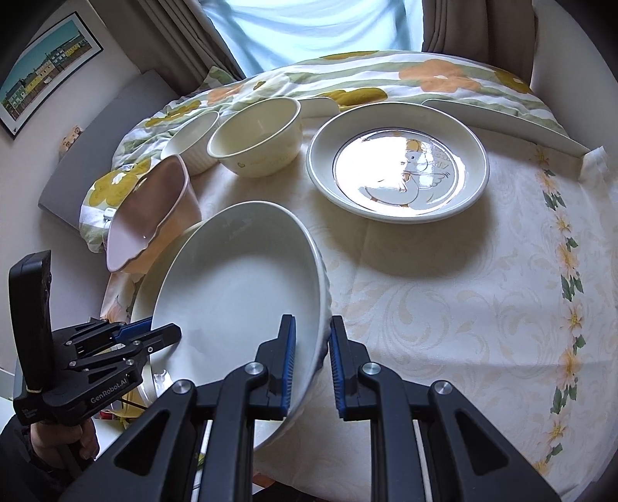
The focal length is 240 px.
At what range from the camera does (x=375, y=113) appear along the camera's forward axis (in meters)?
0.222

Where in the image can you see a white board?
(501, 120)

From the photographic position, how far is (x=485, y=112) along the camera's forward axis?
0.168 metres

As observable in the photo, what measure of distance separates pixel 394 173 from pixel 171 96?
62.80 inches

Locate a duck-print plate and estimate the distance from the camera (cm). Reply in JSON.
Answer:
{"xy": [398, 166], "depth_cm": 20.6}

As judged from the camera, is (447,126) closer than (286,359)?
No

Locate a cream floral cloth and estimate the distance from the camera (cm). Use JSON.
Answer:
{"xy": [483, 309], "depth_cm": 13.5}

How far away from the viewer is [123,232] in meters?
0.263

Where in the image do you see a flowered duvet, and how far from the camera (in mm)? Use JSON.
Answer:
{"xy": [386, 73], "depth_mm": 593}

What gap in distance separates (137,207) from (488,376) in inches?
17.20

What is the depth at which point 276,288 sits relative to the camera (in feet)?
0.485

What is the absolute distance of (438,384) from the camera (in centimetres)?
6.4

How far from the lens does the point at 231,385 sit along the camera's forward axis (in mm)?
68

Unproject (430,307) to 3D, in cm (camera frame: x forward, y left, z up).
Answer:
(14.9, -8.4, -3.1)

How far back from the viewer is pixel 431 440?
0.052 meters

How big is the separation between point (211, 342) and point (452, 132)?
29.7 centimetres

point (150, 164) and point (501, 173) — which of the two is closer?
point (501, 173)

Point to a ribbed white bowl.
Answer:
[193,143]

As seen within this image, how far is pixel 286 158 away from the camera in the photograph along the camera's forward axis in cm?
23.7

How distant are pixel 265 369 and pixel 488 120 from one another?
31.2cm

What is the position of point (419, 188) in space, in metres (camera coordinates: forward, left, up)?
(0.190, -0.099, 0.068)

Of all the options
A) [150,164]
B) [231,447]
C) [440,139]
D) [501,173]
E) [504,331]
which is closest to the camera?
[231,447]
